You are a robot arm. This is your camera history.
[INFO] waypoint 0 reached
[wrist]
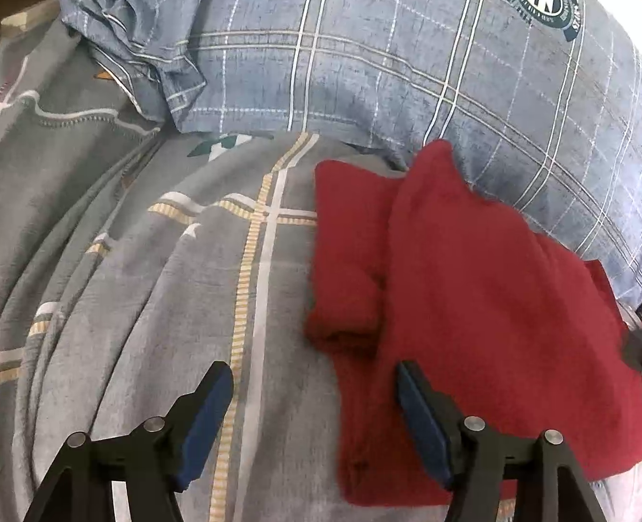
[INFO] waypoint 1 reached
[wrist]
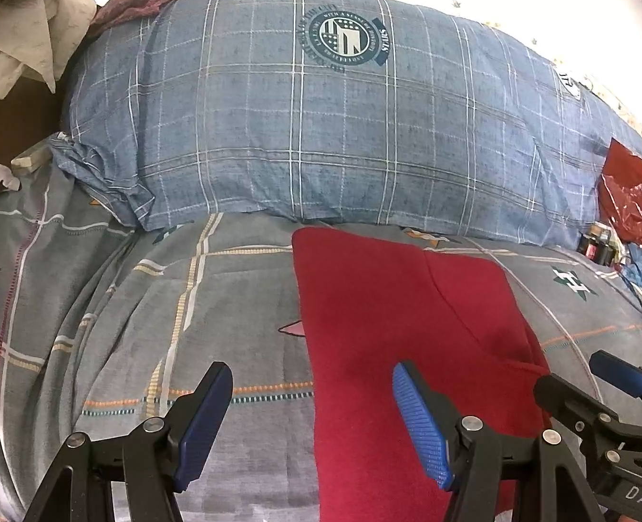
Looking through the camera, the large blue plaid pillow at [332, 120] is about 45 cm away.
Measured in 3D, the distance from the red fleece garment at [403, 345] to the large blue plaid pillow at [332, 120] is 38 cm.
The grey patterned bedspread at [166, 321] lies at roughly 27 cm from the camera.
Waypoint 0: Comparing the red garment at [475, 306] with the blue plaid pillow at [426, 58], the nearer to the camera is the red garment.
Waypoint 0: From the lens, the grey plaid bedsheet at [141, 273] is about 14 cm away.
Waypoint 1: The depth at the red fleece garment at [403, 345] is 19 cm.
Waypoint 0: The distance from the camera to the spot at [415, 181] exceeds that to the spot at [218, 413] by 11 cm.
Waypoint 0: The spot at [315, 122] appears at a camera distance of 27 cm.
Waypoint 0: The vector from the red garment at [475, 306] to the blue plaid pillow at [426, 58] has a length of 24 cm.
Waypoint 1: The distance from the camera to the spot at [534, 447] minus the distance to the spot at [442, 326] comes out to -15 cm.
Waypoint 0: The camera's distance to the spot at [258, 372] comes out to 12 cm.
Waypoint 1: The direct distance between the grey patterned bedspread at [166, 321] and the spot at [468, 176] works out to 52 cm.
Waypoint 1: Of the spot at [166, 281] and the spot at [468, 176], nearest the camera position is the spot at [166, 281].
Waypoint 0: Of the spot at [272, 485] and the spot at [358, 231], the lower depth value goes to the spot at [272, 485].
